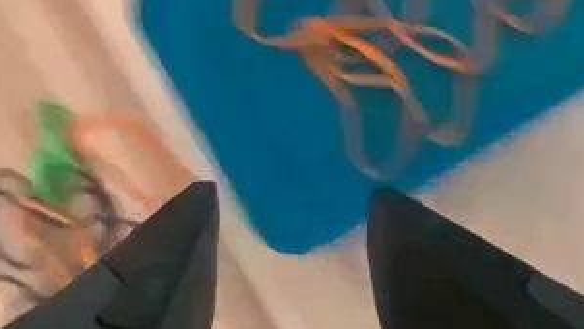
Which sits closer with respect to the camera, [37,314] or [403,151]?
[37,314]

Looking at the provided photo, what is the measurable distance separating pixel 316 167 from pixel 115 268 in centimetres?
22.1

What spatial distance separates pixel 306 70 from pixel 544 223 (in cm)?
11.8

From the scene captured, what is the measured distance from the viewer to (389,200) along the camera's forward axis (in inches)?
3.96

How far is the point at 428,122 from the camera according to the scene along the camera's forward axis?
27.4cm

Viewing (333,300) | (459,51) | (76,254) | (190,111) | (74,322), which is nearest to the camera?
(74,322)

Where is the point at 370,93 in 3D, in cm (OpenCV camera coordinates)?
(3.4, -3.2, 28.0)

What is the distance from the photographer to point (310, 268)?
29.9cm

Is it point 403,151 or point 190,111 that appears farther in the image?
point 403,151

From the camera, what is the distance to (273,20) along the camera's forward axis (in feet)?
0.947

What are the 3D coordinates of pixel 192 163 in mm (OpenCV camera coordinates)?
(-50, -1, 311)

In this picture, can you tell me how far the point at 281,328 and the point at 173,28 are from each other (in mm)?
149

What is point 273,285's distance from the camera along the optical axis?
0.305 meters

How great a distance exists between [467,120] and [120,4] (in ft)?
0.587

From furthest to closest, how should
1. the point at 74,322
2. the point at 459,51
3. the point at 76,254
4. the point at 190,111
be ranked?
the point at 76,254
the point at 459,51
the point at 190,111
the point at 74,322

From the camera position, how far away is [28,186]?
339 millimetres

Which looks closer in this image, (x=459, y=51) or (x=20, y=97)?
(x=459, y=51)

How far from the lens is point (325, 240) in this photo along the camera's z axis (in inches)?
9.10

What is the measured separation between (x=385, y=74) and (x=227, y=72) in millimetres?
74

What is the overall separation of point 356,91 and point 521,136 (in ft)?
0.230

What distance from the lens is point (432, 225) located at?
0.296ft

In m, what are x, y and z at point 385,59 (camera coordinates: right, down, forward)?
(0.040, -0.045, 0.270)

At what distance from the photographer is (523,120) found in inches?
10.23
